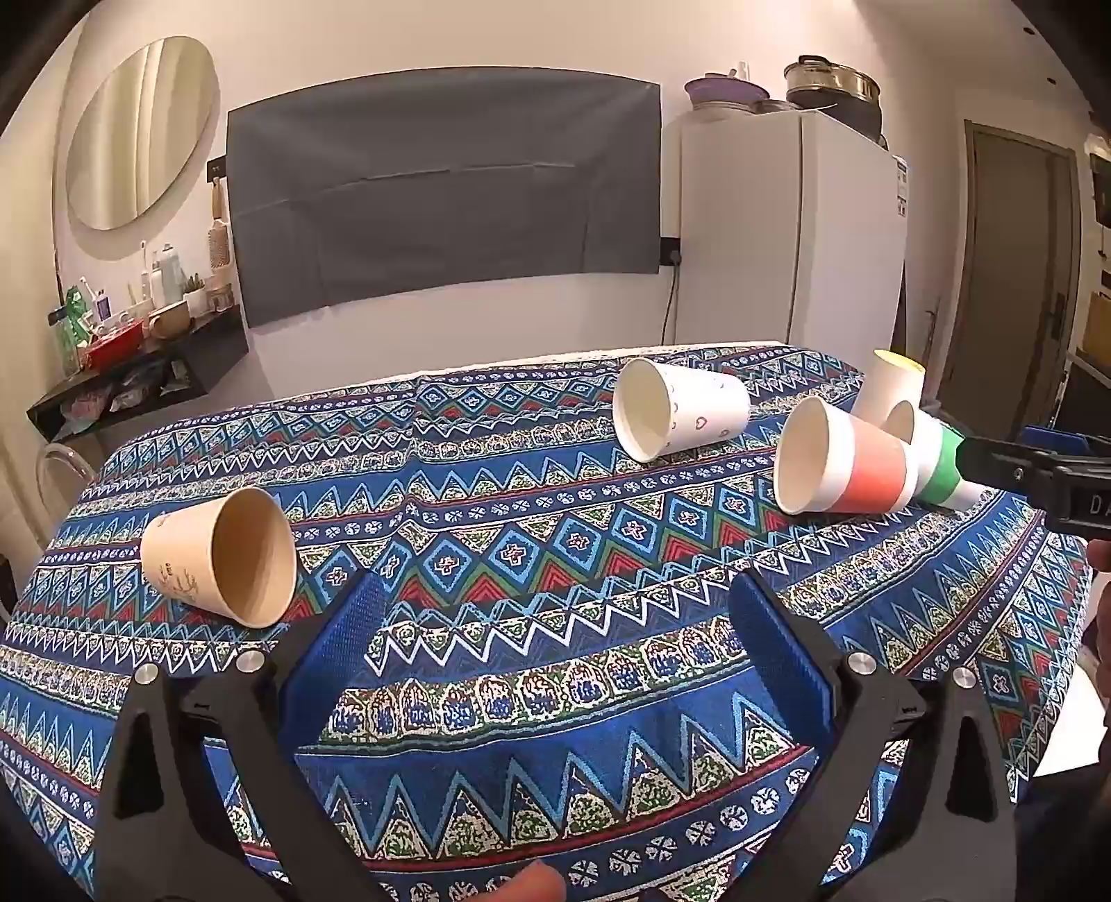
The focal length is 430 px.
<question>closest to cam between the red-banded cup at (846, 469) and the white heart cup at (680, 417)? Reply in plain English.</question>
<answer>Looking at the red-banded cup at (846, 469) and the white heart cup at (680, 417), the camera sits closer to the red-banded cup.</answer>
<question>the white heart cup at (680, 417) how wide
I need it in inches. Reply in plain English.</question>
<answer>The span of the white heart cup at (680, 417) from edge to edge is 2.5 inches.</answer>
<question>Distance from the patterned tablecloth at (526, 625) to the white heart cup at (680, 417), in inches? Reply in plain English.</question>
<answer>Between the white heart cup at (680, 417) and the patterned tablecloth at (526, 625), the distance is 6.5 inches.</answer>
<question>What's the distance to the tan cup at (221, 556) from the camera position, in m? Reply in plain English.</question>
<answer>The depth of the tan cup at (221, 556) is 0.192 metres.</answer>
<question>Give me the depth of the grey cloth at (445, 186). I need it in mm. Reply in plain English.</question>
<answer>The depth of the grey cloth at (445, 186) is 876 millimetres.</answer>
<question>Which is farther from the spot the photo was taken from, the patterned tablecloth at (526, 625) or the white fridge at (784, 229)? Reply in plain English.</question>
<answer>Looking at the patterned tablecloth at (526, 625) and the white fridge at (784, 229), the one further back is the white fridge.</answer>
